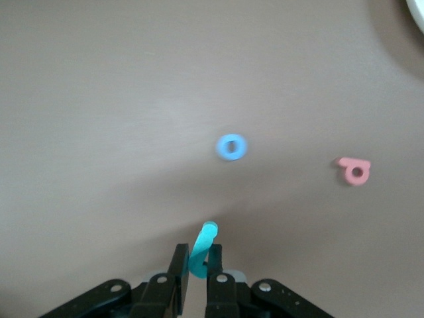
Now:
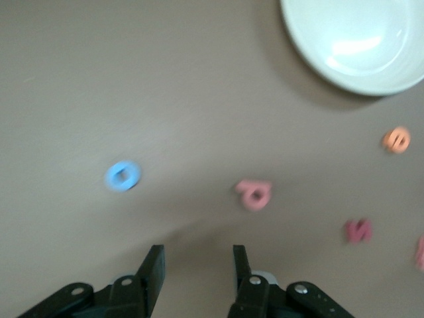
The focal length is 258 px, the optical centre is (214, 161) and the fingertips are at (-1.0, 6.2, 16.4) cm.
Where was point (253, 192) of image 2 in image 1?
[352, 169]
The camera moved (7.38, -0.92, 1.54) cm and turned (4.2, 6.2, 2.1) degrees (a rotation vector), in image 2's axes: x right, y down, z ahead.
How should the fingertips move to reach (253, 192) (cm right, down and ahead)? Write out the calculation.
In image 1: (352, 169)
Lens distortion: small
Without the rotation = (352, 169) rotated by (-4.2, -6.2, -2.1) degrees = (319, 183)
Disparity in x = 319 - 253 = 66 px
Pixels from centre = 319 - 214 = 105 px
Depth = (focal length * move right - pixels from centre * move ahead) / disparity = (258 * 7.38 - 105 * 1.54) / 66 = (1904.04 - 161.7) / 66 = 1742.34 / 66 = 26.4 cm
Right of the camera = (x - centre x) * depth / focal length = (253 - 214) * 26.4 / 258 = 4.0 cm
Down from the camera = (y - centre y) * depth / focal length = (192 - 161) * 26.4 / 258 = 3.2 cm
Offset = (right, down, depth) - fingertips = (4.0, 3.2, 26.4) - (-1.0, 6.2, 16.4) = (5.0, -3.0, 10.0) cm
Between the fingers? no
